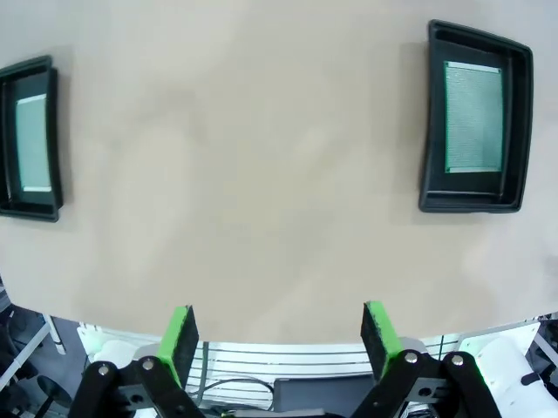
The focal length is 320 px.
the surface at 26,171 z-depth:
0.281 metres
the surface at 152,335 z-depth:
0.359 metres
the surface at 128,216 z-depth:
0.307 metres
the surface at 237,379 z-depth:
0.557 metres
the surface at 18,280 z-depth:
0.324 metres
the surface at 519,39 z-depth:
0.262 metres
